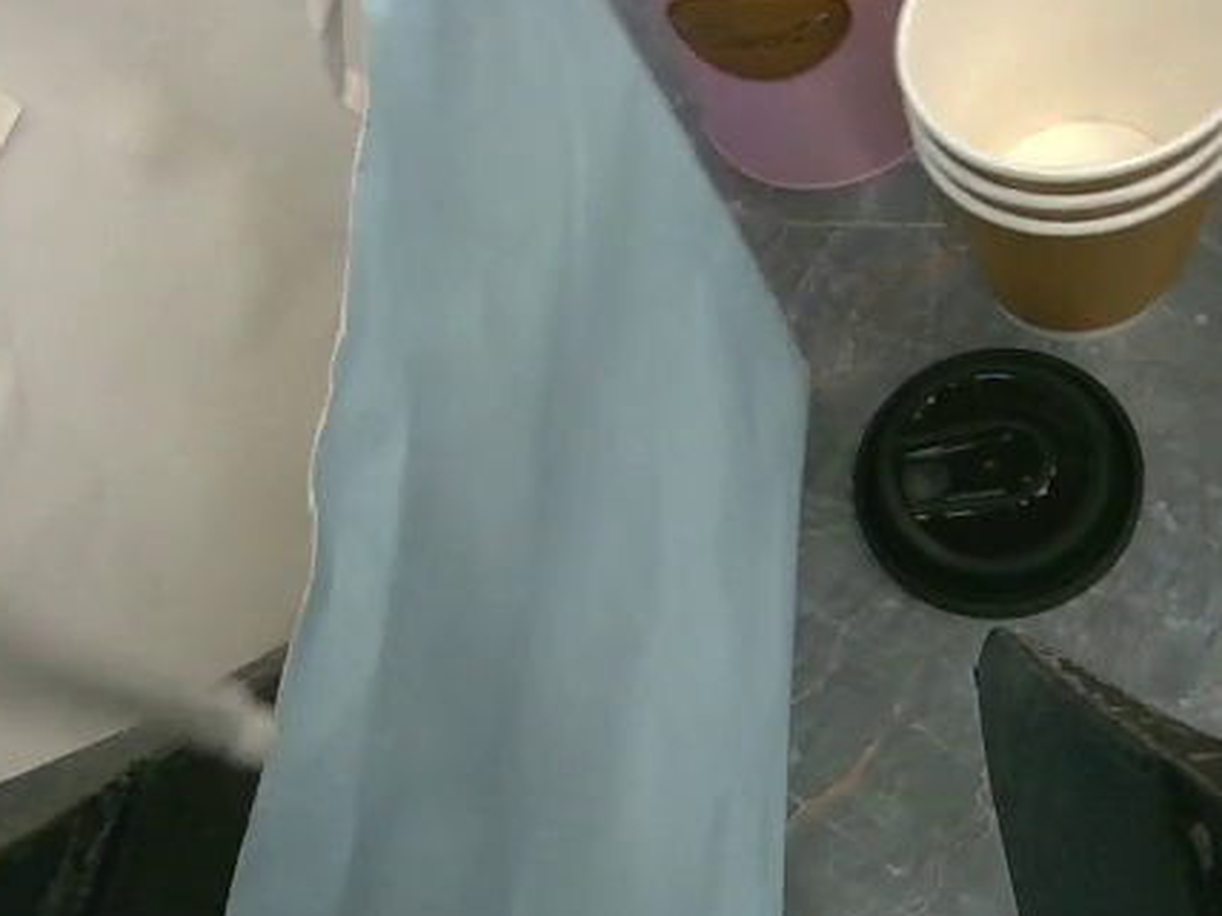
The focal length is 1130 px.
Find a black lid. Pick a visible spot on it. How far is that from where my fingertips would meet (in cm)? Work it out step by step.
Where the fingertips would meet: pixel (653, 667), depth ≈ 14.9 cm
Black lid: pixel (1003, 465), depth ≈ 34.7 cm
Ahead = object depth − fingertip depth = 34.7 − 14.9 = 19.8 cm
Right of the fingertips ≈ 10.6 cm
Down from the fingertips ≈ -3.8 cm
Distance = √(ahead² + right² + down²) = √(19.8² + 10.6² + (-3.8)²) = 22.8 cm
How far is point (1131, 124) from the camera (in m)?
0.336
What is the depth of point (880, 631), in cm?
36.0
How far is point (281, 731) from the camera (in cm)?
12.3
